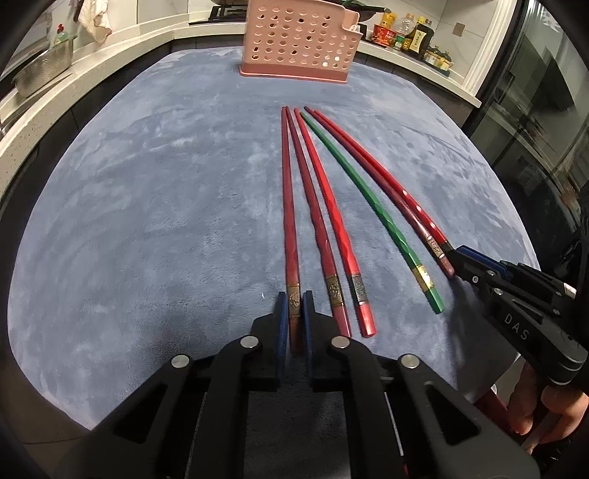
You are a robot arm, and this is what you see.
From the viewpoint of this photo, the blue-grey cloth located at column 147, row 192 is 14.5 cm away.
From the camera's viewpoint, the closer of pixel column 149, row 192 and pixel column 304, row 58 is pixel column 149, row 192.
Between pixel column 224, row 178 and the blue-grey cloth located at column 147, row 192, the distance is 6.3 cm.
